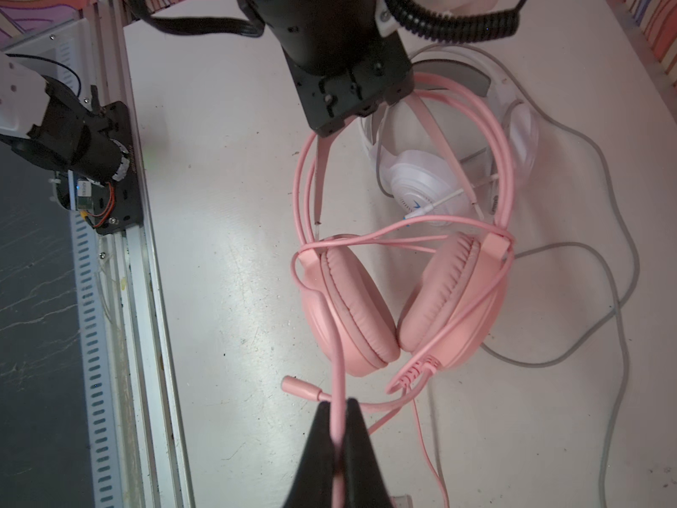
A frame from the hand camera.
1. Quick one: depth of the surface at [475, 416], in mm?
328 mm.
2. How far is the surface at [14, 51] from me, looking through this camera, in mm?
520 mm.
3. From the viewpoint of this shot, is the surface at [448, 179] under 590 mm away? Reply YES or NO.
YES.
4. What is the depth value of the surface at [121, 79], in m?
0.478 m.
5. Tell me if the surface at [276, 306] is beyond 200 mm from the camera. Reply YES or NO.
YES.
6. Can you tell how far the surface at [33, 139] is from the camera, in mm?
310 mm.
